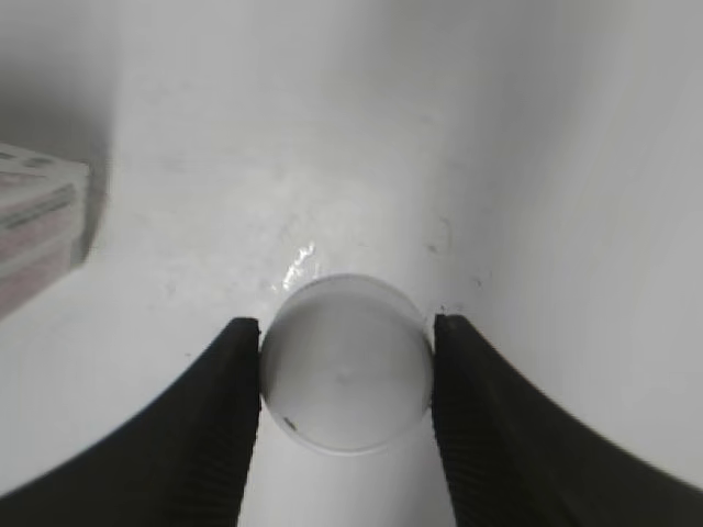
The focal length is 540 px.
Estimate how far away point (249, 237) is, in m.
0.258
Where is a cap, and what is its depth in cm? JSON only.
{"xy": [344, 363], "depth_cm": 11.1}
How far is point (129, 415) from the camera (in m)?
0.289
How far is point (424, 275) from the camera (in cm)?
26.2
